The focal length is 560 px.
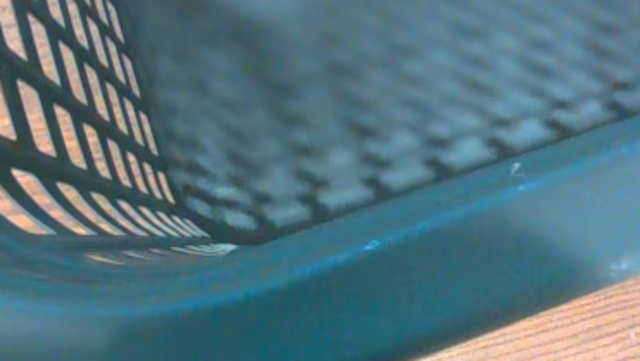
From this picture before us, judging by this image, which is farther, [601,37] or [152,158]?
[601,37]

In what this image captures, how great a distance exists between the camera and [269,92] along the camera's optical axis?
33.4 cm

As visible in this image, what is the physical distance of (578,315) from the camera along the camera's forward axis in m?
0.349

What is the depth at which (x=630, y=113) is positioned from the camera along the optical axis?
1.140 ft

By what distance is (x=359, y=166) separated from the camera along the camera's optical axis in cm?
32.9

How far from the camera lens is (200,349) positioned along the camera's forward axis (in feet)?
0.242

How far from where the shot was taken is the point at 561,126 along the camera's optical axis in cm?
34.3

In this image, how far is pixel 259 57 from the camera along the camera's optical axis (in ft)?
1.108

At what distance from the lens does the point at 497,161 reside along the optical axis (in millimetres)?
336

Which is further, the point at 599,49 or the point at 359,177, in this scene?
the point at 599,49

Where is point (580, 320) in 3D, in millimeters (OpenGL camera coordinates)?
(152, -83, -348)

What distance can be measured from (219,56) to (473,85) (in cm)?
15.2

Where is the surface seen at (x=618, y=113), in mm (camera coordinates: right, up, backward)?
(172, 39, -347)

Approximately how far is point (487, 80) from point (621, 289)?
14.8 cm

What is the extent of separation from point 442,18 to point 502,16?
37 mm

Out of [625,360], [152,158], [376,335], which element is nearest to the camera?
[376,335]

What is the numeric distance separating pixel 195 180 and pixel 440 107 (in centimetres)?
15.0

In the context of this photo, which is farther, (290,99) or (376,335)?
(290,99)

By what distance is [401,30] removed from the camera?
34.9 cm

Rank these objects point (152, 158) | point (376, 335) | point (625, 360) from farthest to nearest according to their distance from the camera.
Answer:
point (625, 360)
point (152, 158)
point (376, 335)

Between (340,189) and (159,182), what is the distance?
105 millimetres

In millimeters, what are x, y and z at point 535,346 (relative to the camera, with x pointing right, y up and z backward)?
(125, -97, -343)

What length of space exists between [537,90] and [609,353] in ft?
0.522
